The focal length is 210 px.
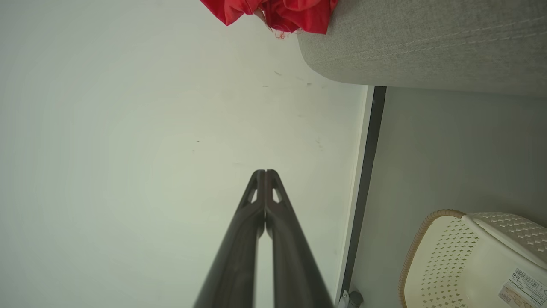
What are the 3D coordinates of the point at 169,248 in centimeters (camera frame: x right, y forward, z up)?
(-40.5, 78.2, -29.8)

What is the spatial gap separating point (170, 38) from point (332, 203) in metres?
0.733

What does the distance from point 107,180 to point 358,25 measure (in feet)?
2.514

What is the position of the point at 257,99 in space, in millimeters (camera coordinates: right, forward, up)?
(-50, 601, 212)

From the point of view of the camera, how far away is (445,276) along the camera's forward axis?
1.481ft

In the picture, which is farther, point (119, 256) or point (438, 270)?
point (119, 256)

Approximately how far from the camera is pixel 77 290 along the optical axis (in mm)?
804

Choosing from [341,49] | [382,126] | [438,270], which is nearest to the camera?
[341,49]

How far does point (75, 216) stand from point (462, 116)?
1.135 meters

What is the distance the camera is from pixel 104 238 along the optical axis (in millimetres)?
718

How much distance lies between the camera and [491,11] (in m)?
0.106

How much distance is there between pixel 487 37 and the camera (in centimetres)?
11.7

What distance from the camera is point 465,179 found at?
431 millimetres

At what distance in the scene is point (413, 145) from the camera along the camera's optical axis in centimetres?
56.0

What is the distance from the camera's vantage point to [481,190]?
1.307ft

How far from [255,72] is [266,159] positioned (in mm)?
264

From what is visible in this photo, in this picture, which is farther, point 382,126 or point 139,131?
point 382,126

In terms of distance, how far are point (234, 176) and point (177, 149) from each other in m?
0.197

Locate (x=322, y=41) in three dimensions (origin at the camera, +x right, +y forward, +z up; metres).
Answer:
(0.072, 0.301, 0.194)

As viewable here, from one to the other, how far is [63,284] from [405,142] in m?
1.371

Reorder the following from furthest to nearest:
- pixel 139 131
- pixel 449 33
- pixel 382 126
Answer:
pixel 382 126 → pixel 139 131 → pixel 449 33

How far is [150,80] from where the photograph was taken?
54.1 centimetres

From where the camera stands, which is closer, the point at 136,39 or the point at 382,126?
the point at 136,39
